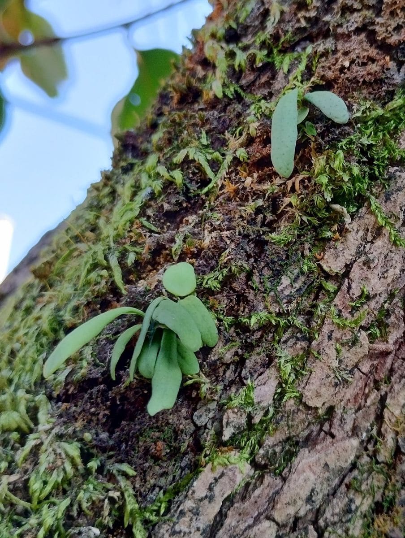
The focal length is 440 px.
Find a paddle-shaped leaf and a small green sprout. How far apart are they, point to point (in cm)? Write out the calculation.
Paddle-shaped leaf: pixel (83, 336), depth ≈ 13.0 cm
Small green sprout: pixel (155, 338), depth ≈ 13.8 cm
Difference in the image plane ≈ 2.0 cm
Depth difference = 13.8 - 13.0 = 0.8 cm
Straight-line distance = √(difference in the image plane² + depth difference²) = √(2.0² + 0.8²) = 2.2 cm
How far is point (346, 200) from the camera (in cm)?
14.8
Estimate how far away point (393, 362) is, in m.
0.136
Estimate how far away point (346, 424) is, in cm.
13.4
